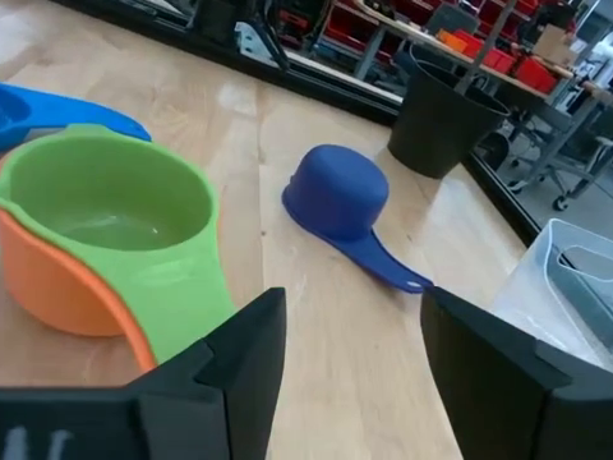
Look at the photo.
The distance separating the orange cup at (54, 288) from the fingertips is 0.108m.
